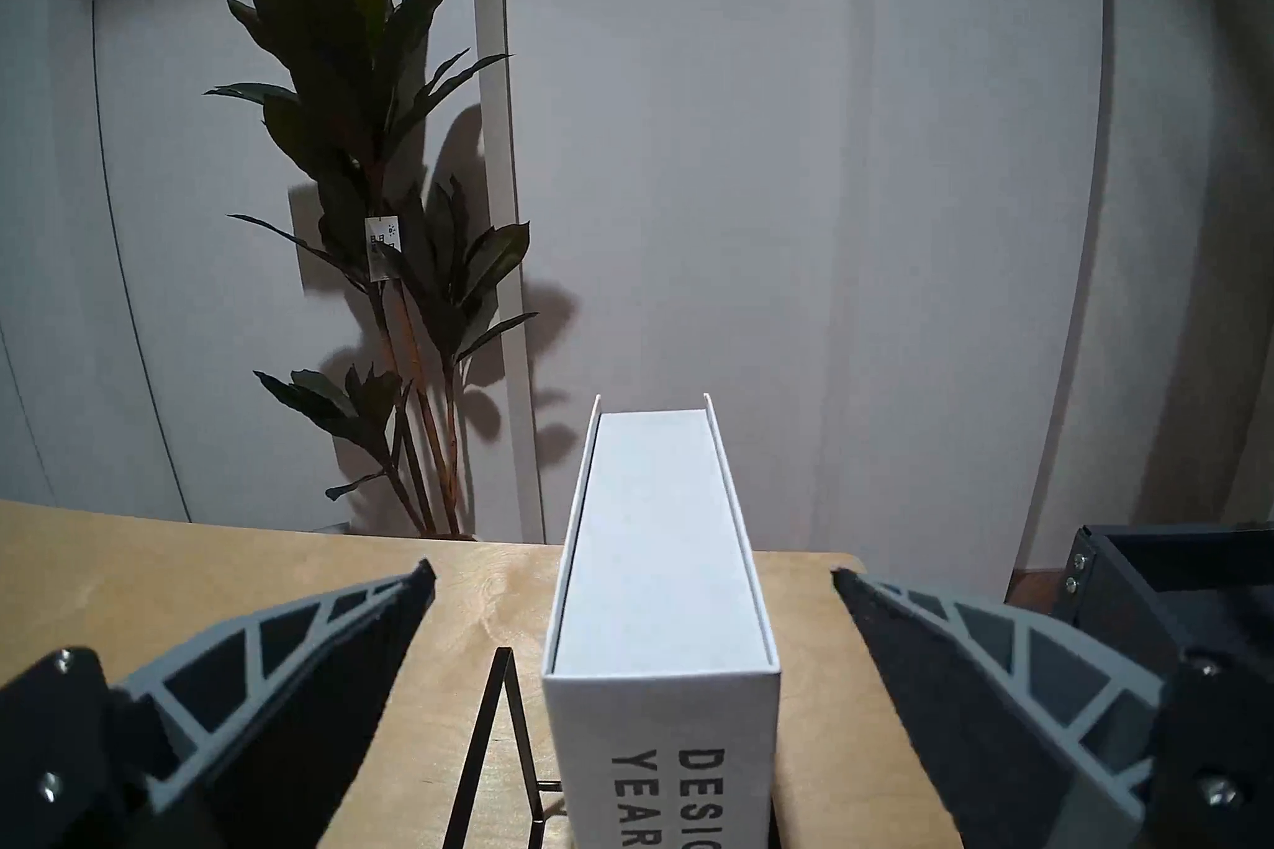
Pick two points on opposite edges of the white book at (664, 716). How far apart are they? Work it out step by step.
Physical span ~ 4.5 cm
Edge pixels: (547, 716), (778, 716)
Apparent span = 778 - 547 = 231 px
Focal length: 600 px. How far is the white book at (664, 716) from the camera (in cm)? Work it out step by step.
Depth = focal length * physical span / apparent span = 600 * 4.5 / 231 = 11.7 cm
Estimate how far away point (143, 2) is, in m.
1.336
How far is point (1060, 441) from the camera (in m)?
1.539
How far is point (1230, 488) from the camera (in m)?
1.525
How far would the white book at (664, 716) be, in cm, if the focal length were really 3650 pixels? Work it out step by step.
Depth = focal length * physical span / apparent span = 3650 * 4.5 / 231 = 71.1 cm
